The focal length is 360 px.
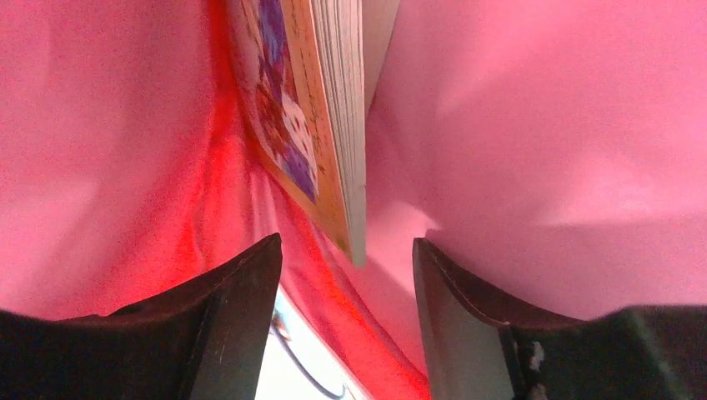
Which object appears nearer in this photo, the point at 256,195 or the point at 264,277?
the point at 264,277

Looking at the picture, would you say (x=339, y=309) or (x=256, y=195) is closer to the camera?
(x=339, y=309)

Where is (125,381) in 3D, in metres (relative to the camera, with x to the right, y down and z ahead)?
(-0.036, 0.028, 0.055)

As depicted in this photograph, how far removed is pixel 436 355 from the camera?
0.100 m

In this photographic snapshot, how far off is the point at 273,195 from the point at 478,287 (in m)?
0.155

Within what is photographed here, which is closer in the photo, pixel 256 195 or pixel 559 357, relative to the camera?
pixel 559 357

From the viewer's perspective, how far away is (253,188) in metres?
0.219

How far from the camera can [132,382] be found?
0.183 feet

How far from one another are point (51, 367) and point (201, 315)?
33 mm

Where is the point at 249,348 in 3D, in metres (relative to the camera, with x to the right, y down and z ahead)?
(-0.032, 0.044, 0.105)

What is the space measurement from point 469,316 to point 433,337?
0.117 ft

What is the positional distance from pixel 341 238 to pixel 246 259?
0.039 metres

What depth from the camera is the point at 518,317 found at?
6.8 centimetres

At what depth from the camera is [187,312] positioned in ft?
0.233

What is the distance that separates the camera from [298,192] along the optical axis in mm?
169

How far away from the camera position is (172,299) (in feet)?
0.267

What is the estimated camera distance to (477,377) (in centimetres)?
6.6
